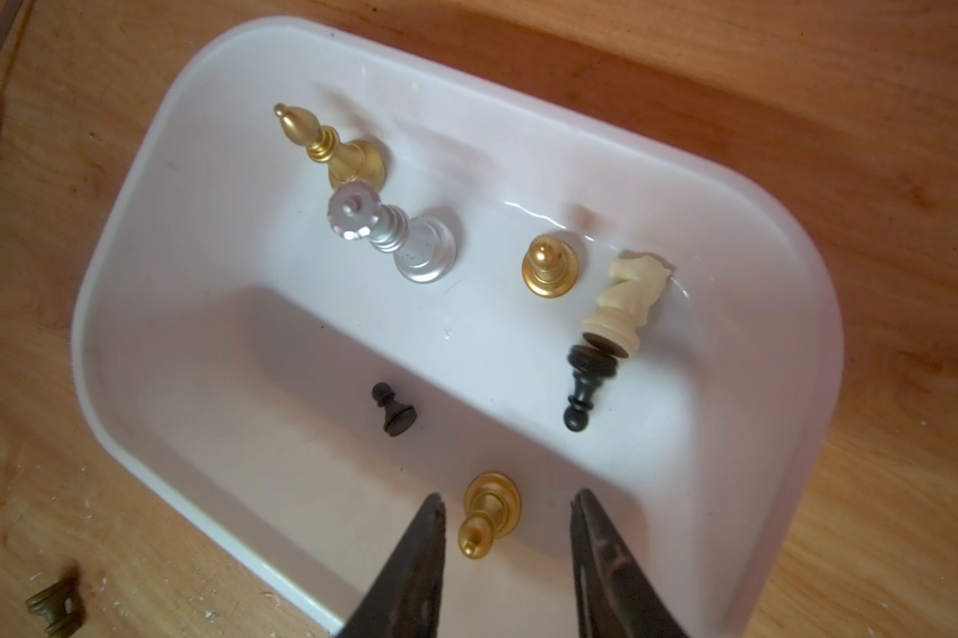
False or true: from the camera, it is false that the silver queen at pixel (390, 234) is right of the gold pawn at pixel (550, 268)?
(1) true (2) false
1
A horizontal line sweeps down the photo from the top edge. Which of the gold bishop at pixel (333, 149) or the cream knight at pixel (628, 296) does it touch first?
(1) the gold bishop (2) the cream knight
1
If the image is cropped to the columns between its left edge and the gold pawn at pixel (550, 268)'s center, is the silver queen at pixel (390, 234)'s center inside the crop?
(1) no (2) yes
2
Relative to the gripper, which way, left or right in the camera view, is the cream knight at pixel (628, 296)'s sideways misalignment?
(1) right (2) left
1
